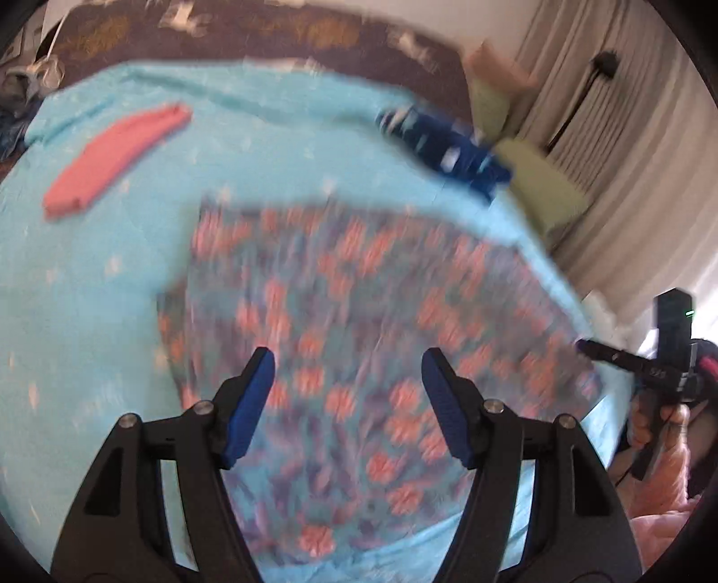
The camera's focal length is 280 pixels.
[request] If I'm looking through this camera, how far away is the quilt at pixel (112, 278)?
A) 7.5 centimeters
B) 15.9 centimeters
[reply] B
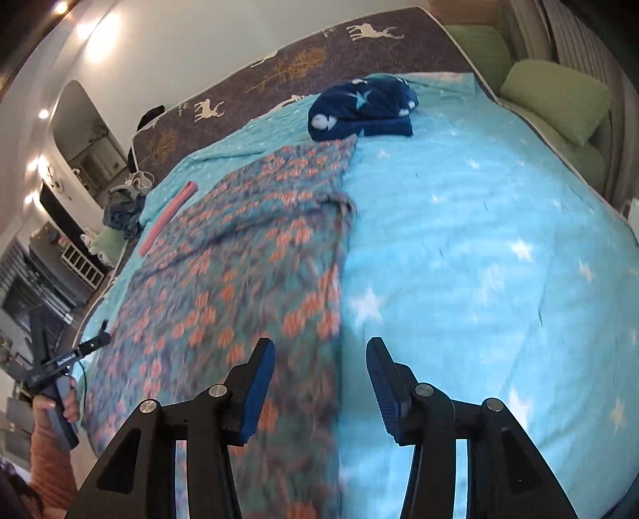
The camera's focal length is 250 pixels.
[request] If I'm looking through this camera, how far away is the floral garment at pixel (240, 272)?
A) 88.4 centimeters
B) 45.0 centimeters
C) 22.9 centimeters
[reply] C
